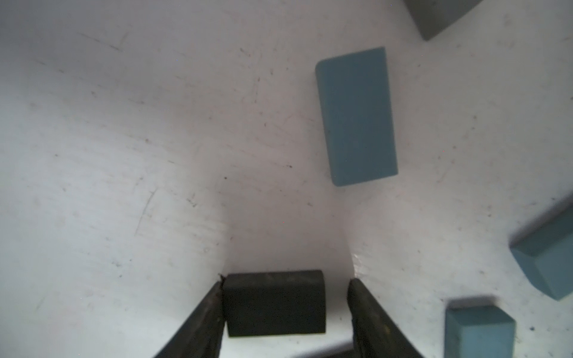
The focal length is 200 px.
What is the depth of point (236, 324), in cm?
8.9
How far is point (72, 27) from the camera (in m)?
0.08
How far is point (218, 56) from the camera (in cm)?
7.9
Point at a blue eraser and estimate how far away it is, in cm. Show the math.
Pixel: (351, 76)
Edge pixels: (323, 122), (391, 112)
Size in the image = √((391 - 323)² + (122 - 112)²) = 69 px
Physical size ≈ 2.4 cm
Depth = focal length × physical size / size in the image = 200 × 2.4 / 69 = 7.0 cm
